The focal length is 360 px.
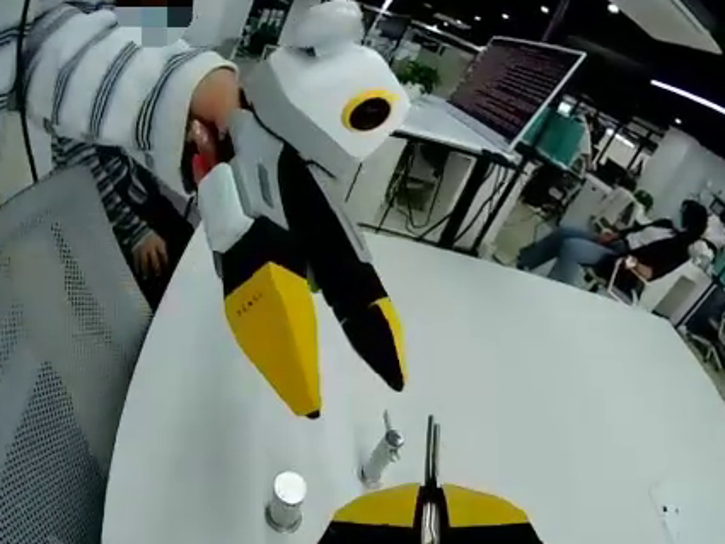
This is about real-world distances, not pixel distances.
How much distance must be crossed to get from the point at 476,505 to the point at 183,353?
284 millimetres

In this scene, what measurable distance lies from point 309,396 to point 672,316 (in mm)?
4226

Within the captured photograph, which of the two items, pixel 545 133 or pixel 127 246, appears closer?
pixel 127 246

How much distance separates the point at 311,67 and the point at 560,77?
21.17 inches

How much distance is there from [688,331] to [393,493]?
4.362 meters

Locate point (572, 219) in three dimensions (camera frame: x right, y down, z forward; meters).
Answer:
(2.318, -0.674, 3.568)

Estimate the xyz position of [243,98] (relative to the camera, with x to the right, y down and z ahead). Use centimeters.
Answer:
(-6.5, -9.4, 17.0)

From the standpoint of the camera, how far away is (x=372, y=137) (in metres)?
0.187

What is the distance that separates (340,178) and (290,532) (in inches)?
9.12

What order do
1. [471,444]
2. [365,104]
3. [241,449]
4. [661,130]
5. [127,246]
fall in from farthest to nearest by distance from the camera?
[661,130] > [127,246] > [471,444] > [241,449] > [365,104]

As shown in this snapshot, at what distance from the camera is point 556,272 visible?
1945 mm

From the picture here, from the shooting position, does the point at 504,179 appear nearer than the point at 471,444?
No

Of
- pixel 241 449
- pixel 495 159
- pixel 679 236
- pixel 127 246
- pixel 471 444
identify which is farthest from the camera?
pixel 679 236

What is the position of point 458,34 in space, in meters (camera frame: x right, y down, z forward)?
(1.286, -3.731, 4.585)

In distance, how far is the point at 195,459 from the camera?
218 mm

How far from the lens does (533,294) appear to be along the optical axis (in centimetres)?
57.4

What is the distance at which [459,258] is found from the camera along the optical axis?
0.584 metres

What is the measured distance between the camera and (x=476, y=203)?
2054 mm

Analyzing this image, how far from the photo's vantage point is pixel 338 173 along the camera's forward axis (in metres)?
0.205

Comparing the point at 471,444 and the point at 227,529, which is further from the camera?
the point at 471,444

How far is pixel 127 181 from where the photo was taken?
85.3 centimetres

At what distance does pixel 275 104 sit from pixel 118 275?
236mm

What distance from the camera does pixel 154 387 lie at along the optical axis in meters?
0.254
